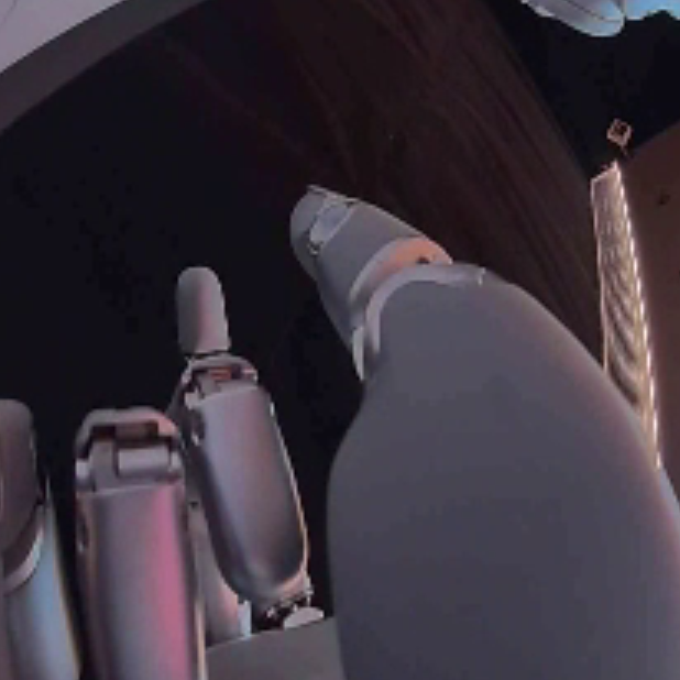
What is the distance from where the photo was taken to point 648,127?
2418mm

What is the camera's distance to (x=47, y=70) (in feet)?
0.779

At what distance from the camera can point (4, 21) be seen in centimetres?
16.0

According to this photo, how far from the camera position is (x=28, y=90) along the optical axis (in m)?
0.228

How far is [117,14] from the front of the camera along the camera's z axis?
269 mm

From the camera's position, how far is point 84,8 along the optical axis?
8.47 inches
